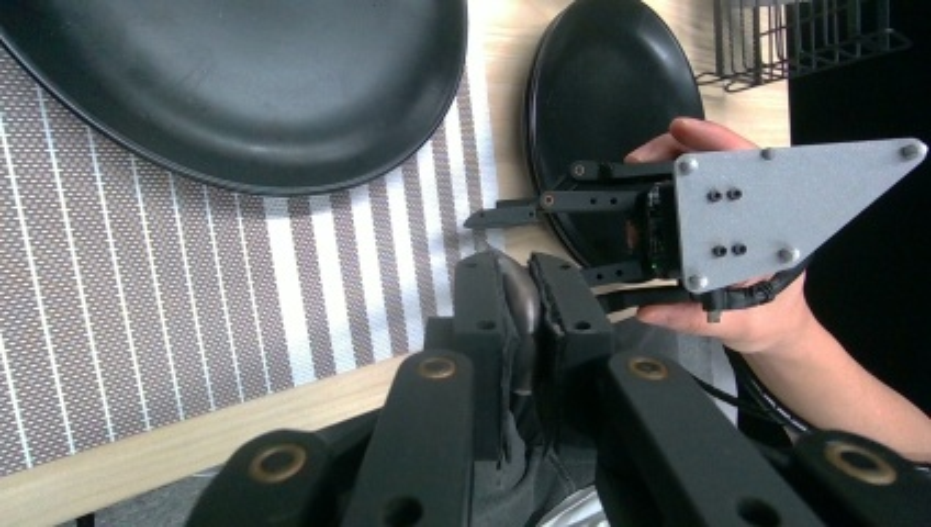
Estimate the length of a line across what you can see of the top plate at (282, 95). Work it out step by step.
Real size: about 16.9 cm
Edges: (58, 97), (451, 97)
Size in pixels = 451 - 58 = 393 px
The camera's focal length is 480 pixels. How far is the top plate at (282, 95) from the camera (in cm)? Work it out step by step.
Depth = focal length * real size / size in pixels = 480 * 16.9 / 393 = 20.6 cm
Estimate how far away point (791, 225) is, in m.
0.191
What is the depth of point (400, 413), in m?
0.062
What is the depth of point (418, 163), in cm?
28.5
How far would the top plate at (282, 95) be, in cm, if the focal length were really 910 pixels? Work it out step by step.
Depth = focal length * real size / size in pixels = 910 * 16.9 / 393 = 39.1 cm
